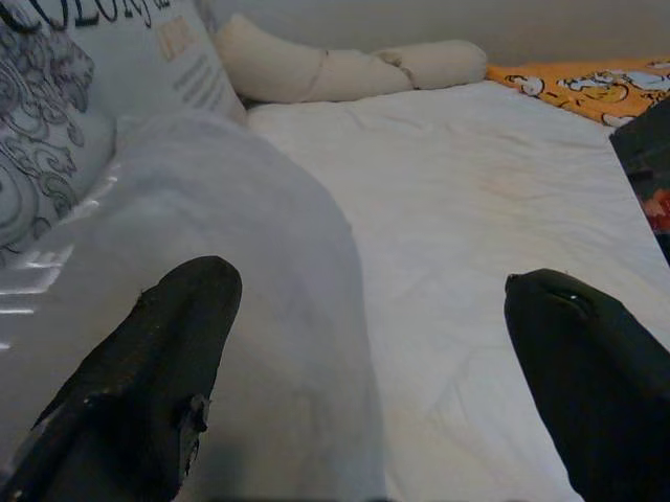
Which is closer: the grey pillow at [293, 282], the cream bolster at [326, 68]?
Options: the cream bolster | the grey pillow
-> the grey pillow
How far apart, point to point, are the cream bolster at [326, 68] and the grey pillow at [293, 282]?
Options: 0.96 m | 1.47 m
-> 0.96 m
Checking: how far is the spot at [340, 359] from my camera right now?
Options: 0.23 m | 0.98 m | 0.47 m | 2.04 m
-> 0.23 m
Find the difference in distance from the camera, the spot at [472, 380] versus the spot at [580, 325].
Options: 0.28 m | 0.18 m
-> 0.28 m
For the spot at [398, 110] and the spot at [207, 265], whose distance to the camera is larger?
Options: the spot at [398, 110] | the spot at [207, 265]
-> the spot at [398, 110]
